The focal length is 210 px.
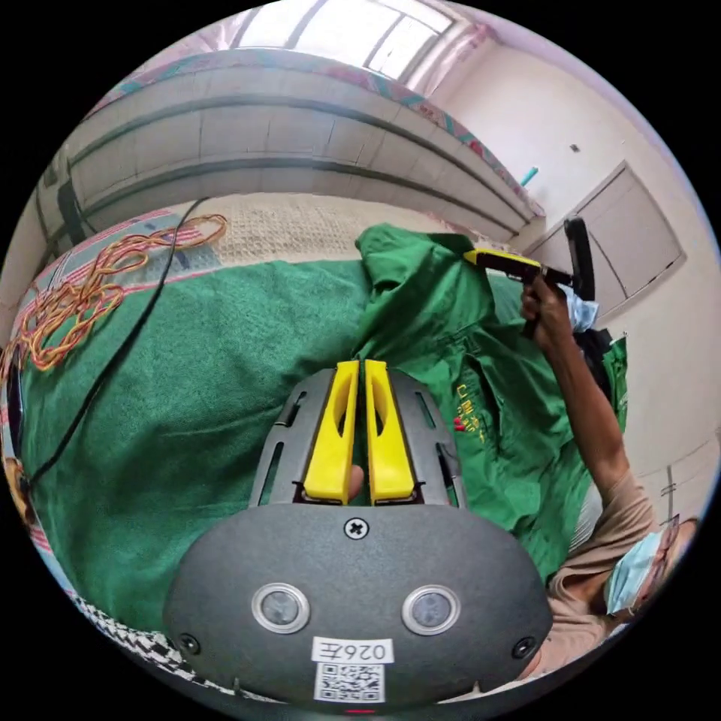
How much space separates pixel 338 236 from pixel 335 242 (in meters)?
0.025

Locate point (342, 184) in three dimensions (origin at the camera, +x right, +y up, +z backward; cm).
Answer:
(-9.9, 89.3, -80.4)

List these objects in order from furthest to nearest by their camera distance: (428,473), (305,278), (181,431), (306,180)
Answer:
(306,180) > (305,278) > (181,431) > (428,473)

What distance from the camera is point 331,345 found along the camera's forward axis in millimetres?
226

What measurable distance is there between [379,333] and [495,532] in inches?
8.42

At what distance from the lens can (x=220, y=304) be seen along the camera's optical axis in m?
0.194

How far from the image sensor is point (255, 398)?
181 millimetres

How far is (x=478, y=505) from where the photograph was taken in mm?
224

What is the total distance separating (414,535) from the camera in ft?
0.143

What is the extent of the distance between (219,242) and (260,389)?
9.64 inches

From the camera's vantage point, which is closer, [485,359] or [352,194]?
[485,359]

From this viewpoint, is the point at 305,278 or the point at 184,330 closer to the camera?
the point at 184,330

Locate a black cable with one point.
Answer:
[113,360]

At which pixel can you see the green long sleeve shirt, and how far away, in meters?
[458,375], 0.281 meters

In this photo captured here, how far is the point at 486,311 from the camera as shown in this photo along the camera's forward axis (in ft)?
1.087

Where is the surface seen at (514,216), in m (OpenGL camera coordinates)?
(1.733, 1.704, -1.647)

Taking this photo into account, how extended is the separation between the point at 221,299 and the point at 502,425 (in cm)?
42.6

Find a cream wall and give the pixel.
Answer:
(518, 105)

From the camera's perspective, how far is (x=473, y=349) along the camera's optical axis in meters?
0.315

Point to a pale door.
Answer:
(631,240)

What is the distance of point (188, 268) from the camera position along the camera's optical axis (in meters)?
0.206
